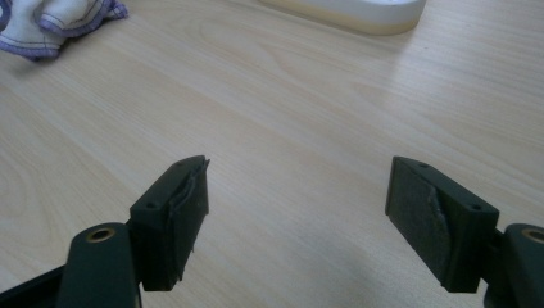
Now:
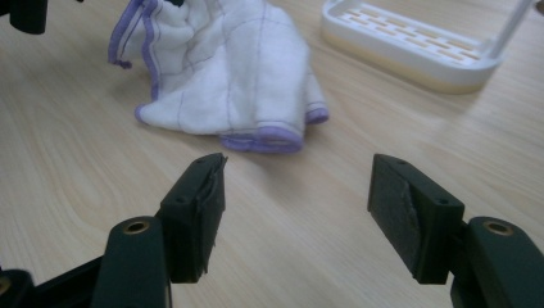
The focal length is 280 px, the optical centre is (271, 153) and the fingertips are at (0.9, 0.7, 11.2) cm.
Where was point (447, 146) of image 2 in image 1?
[385, 86]
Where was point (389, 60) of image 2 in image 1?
[319, 8]
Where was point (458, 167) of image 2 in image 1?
[397, 104]
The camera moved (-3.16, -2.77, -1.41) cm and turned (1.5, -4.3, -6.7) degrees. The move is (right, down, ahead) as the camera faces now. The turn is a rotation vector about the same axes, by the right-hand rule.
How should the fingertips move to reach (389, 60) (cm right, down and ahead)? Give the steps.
In image 1: (319, 8)
Lens distortion: small
Without the rotation = (319, 8) rotated by (-1.5, 4.3, 6.7) degrees = (357, 22)
Shift in y = 22 − 60 = -38 px
Pixels from centre = 22 − 153 = -131 px
Depth = (focal length × move down − pixels from centre × move ahead) ÷ shift = (280 × (-2.77) − (-131) × (-1.41)) ÷ (-38) = (-775.6 − 184.71) ÷ (-38) = -960.31 ÷ (-38) = 25.3 cm
Right of the camera = (x − centre x) × depth ÷ focal length = (389 − 271) × 25.3 ÷ 280 = 10.7 cm
Down from the camera = (y − centre y) × depth ÷ focal length = (60 − 153) × 25.3 ÷ 280 = -8.4 cm
Offset = (right, down, depth) − fingertips = (10.7, -8.4, 25.3) − (0.9, 0.7, 11.2) = (9.8, -9.1, 14.1) cm
If I closed now, would that point be between the fingertips? no
